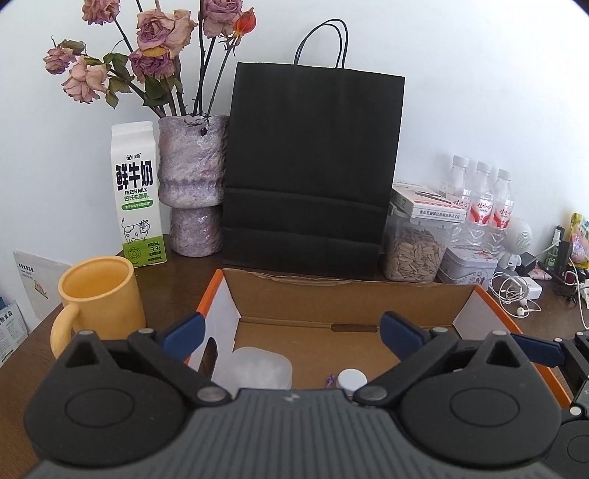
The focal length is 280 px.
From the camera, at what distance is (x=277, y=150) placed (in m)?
0.386

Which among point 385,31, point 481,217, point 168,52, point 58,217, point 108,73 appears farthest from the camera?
point 58,217

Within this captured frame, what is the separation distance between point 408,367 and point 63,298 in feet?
0.959

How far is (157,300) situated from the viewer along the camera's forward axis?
34.0 centimetres

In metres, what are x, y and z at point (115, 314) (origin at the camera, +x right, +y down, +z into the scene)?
(-0.179, 0.069, 0.230)

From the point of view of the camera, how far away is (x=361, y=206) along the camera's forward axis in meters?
0.402

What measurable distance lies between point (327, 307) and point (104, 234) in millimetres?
597

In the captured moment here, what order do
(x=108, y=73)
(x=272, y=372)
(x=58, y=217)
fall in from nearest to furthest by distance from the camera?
(x=272, y=372) → (x=108, y=73) → (x=58, y=217)

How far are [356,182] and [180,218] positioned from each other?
0.289 metres

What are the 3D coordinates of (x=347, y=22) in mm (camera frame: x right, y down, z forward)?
(100, -412, 375)

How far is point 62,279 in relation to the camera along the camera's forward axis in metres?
0.223

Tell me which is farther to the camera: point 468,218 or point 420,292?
point 468,218

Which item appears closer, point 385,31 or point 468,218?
point 385,31

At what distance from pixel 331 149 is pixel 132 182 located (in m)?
0.300

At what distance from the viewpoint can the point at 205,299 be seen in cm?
23.9

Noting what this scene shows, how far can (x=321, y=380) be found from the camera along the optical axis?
0.818 feet

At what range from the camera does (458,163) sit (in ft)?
1.436

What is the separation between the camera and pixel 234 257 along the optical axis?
17.68 inches

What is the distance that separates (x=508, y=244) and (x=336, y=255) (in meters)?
0.410

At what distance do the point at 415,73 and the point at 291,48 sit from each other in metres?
0.235

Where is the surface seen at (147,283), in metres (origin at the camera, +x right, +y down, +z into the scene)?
(-0.221, 0.057, 0.374)

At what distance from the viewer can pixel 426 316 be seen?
1.052ft
